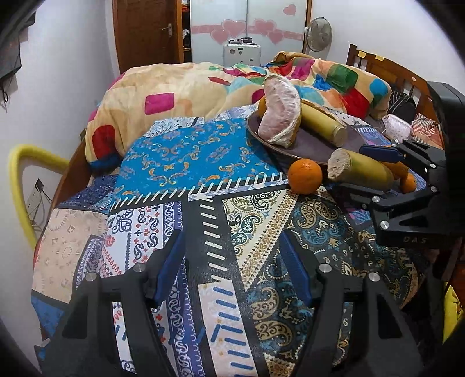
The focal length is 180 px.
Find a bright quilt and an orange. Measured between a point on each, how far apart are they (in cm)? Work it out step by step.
Bright quilt: at (174, 92), depth ≈ 46.3 cm
Orange: at (305, 176), depth ≈ 16.2 cm
Difference in the image plane ≈ 36.7 cm
Depth difference = 46.3 - 16.2 = 30.1 cm
Distance = √(difference in the image plane² + depth difference²) = √(36.7² + 30.1²) = 47.5 cm
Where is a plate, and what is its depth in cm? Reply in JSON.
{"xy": [308, 142], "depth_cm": 24.3}
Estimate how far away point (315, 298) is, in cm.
5.9
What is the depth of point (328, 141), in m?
0.233
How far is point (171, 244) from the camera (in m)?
0.096
